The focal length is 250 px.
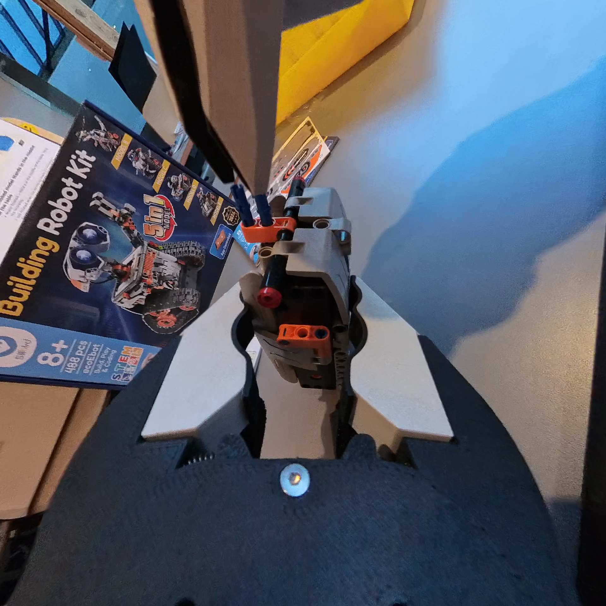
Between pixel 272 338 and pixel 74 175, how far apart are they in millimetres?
340

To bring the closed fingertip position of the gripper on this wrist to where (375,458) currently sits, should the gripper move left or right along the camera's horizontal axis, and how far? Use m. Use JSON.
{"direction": "right", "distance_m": 0.017}

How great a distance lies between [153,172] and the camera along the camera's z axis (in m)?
0.341

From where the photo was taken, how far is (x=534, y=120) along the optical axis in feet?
0.509

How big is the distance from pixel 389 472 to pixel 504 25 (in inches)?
12.30

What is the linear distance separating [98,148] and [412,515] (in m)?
0.427

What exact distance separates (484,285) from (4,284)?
0.429 metres

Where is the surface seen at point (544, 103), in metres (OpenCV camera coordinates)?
(0.146, -0.121, 0.154)

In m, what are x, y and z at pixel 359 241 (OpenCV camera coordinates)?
(0.050, -0.055, 0.225)

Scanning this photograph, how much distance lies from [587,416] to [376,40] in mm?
409

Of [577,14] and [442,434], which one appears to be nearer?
[442,434]

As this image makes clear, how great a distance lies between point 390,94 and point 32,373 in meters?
0.492

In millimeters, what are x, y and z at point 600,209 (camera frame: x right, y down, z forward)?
(141, -45, 121)

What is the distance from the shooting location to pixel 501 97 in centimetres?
17.5

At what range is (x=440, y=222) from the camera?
176 mm

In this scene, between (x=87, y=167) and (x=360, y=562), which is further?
(x=87, y=167)

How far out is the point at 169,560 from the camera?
41 mm

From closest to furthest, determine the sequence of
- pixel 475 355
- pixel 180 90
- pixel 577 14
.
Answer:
pixel 180 90
pixel 475 355
pixel 577 14

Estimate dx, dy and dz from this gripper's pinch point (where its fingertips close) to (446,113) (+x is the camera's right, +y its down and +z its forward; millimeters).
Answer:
(116, -138, 51)

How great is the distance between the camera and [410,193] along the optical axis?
20.3cm

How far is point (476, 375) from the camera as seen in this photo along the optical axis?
0.439 ft

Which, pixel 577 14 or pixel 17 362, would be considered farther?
pixel 17 362

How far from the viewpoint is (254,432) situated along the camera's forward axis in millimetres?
229

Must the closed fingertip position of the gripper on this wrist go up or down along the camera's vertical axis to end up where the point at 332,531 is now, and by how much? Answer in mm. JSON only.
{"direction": "down", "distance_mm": 53}

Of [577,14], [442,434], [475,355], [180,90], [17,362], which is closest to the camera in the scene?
[442,434]

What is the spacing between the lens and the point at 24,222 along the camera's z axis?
0.268m

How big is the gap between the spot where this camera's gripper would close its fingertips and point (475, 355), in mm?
104
